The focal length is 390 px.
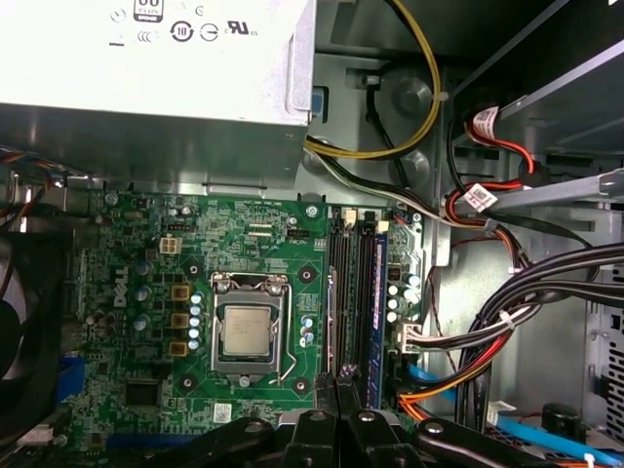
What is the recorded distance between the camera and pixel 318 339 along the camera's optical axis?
0.26m

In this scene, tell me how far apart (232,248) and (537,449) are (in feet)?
0.74

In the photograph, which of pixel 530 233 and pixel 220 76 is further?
pixel 530 233

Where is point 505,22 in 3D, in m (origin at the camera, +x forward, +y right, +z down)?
(0.215, 0.109, -0.122)

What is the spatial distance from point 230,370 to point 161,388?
4.7cm

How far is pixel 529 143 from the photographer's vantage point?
254 mm

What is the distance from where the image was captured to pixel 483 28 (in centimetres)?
22.5

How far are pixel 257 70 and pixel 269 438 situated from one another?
107mm

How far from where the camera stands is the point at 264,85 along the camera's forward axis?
120 mm

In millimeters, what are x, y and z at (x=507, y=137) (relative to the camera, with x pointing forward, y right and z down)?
(236, 120, -62)

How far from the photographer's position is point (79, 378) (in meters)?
0.24

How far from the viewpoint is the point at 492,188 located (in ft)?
0.72

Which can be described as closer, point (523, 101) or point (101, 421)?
point (523, 101)

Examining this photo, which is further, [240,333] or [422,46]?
[240,333]

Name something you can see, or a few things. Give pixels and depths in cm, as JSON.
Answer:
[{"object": "blue label", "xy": [378, 293], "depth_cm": 24.4}, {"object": "processor", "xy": [245, 331], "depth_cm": 25.2}, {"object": "power supply", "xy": [146, 59], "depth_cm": 11.6}]

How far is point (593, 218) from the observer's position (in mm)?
259

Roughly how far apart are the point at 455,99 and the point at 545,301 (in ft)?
0.48

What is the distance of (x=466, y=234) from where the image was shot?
0.28 meters
